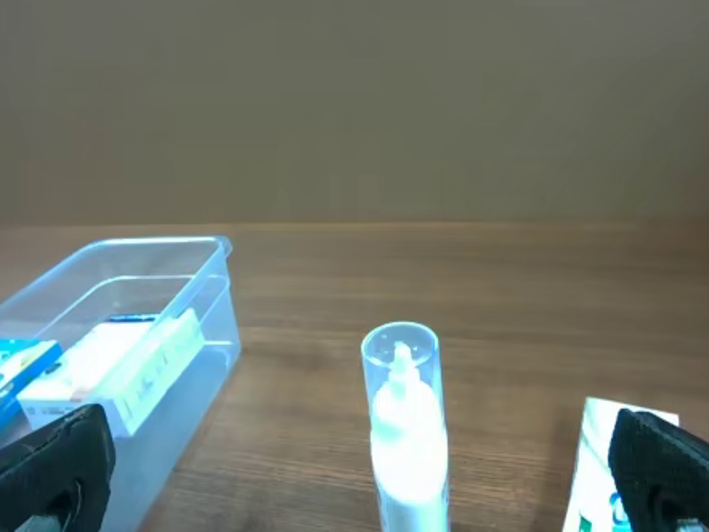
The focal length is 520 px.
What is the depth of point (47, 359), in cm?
38.1
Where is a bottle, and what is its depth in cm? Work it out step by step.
Location: (417, 417)
Opposite edges: (370, 431), (445, 424)
Apparent size = sqrt((445 - 370)**2 + (431 - 424)**2) = 75 px
Actual size ~ 2.9 cm
Distance = focal length * actual size / apparent size = 520 * 2.9 / 75 = 20.1 cm
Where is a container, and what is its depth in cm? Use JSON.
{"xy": [161, 276], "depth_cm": 41.8}
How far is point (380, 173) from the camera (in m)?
0.609
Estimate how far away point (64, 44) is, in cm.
61.8
